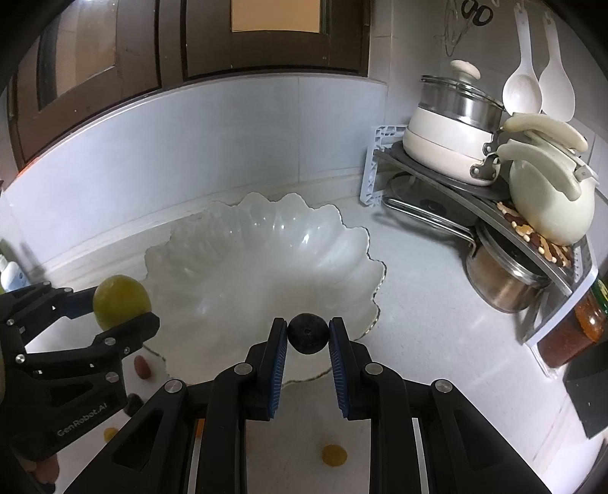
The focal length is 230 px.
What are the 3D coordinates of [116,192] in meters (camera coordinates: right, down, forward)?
(-0.308, -0.111, 0.273)

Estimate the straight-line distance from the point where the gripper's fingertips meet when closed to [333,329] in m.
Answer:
0.026

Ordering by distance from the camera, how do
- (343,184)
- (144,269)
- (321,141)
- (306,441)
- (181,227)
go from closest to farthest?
(306,441) → (181,227) → (144,269) → (321,141) → (343,184)

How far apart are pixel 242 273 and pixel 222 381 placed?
0.254m

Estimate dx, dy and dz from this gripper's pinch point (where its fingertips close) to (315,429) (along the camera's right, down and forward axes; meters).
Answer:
(0.007, 0.123, 0.052)

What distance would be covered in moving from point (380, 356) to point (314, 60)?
49.2 centimetres

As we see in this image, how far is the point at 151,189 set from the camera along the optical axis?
304 mm

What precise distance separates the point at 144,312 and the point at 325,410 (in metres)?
0.182

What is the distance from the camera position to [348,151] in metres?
0.416

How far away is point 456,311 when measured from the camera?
10.85 inches

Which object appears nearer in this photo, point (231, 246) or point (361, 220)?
point (231, 246)

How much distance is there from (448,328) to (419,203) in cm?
25.5

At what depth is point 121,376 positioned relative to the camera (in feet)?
0.270

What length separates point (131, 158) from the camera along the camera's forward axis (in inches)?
10.01

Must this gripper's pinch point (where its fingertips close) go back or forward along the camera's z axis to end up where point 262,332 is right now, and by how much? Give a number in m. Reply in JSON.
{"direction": "forward", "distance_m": 0.121}

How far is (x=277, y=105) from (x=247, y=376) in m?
0.369

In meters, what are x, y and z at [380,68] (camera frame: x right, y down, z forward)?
(0.146, -0.385, 0.333)

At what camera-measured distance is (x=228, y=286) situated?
29.5cm

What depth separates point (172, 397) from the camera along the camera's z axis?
54 millimetres

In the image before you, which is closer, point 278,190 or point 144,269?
point 144,269

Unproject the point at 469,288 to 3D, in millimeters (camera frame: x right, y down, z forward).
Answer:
(255, 43, 304)

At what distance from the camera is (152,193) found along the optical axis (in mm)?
310

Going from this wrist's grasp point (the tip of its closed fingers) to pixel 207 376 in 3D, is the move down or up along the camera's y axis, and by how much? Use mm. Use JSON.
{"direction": "down", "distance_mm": 71}

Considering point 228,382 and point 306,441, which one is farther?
point 306,441

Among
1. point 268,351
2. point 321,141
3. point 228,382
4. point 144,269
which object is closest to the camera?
point 228,382

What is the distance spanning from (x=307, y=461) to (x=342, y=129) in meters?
0.486

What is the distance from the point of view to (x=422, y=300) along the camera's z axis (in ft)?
0.957
